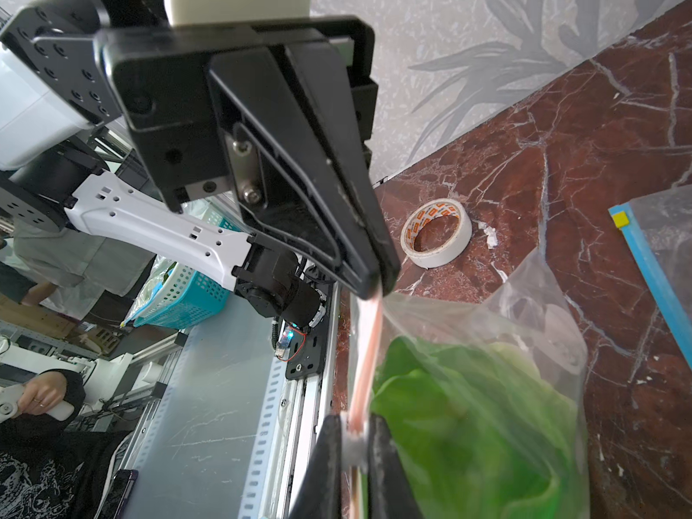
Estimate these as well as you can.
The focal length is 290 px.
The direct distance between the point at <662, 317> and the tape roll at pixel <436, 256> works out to 20.2 cm.
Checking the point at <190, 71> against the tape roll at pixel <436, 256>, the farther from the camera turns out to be the tape roll at pixel <436, 256>.
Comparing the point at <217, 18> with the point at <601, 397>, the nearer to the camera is the point at <217, 18>.
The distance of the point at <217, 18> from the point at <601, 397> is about 31.8 cm.
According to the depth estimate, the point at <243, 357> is 55.2 cm from the camera.
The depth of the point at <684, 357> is 20.0 cm.
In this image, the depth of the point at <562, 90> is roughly 40.2 cm.
